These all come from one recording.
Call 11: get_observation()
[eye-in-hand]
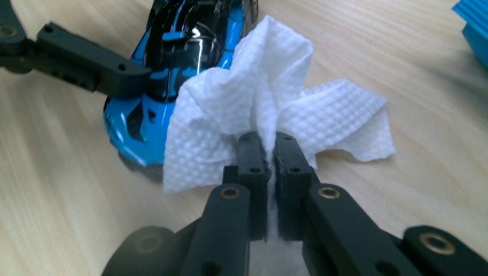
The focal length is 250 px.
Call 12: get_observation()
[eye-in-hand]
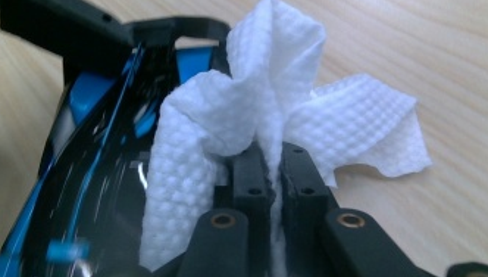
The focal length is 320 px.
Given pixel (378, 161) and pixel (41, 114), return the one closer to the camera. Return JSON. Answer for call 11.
{"result": "pixel (378, 161)"}
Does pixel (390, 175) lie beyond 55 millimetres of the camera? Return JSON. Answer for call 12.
{"result": true}
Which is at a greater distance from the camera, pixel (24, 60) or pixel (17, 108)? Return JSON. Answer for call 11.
{"result": "pixel (17, 108)"}
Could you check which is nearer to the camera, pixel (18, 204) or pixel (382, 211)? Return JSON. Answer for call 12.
{"result": "pixel (382, 211)"}
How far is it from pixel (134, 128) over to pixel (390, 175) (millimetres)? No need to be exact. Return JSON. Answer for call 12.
{"result_mm": 81}
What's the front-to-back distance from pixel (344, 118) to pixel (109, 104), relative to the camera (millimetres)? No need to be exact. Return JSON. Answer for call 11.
{"result_mm": 30}
